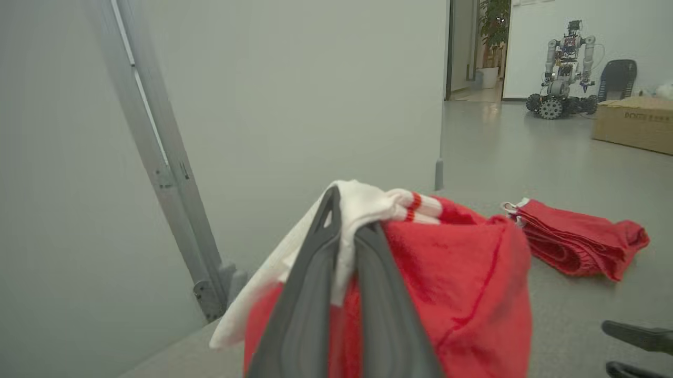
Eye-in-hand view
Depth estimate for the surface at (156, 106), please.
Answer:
Approximately 44.1cm.
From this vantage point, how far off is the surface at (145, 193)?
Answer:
Approximately 47.2cm.
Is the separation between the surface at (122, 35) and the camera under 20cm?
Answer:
No.
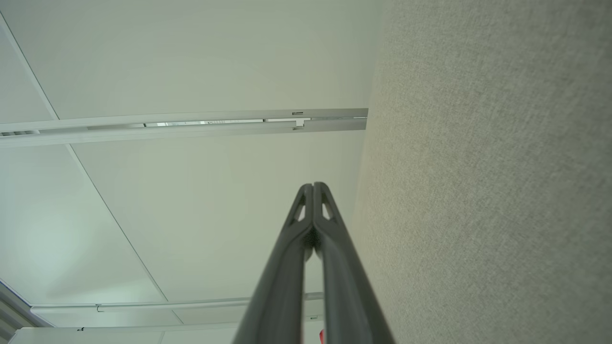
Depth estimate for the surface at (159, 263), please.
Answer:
Approximately 101.7cm.
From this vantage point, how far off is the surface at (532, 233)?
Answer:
Approximately 13.0cm.
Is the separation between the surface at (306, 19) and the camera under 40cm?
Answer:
No.
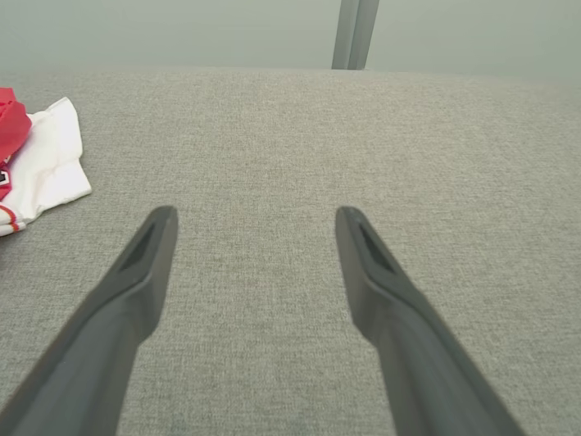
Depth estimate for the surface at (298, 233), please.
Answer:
Approximately 23.1cm.
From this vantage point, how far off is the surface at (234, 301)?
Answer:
Approximately 19.6cm.
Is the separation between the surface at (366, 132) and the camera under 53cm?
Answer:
Yes.
